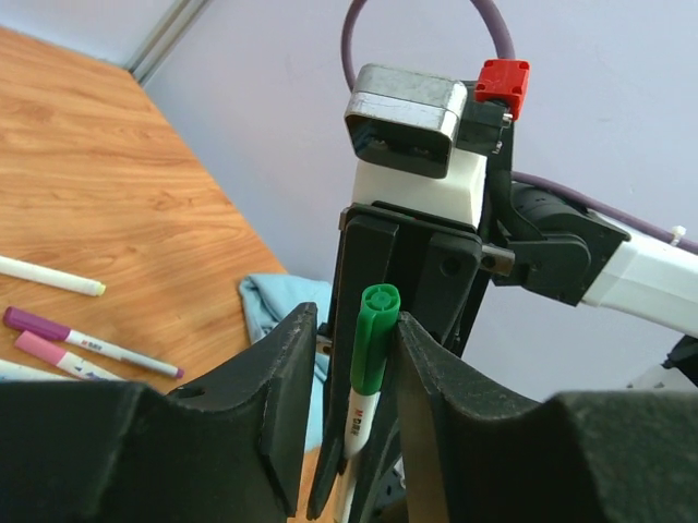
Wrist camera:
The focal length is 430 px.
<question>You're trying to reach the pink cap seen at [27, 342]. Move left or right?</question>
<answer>Left.</answer>
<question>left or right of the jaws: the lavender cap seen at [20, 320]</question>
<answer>Left.</answer>
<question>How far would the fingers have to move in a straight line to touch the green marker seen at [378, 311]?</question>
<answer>Approximately 2.4 centimetres.</answer>
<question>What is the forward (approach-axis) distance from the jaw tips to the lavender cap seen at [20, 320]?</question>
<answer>Approximately 7.4 centimetres.</answer>
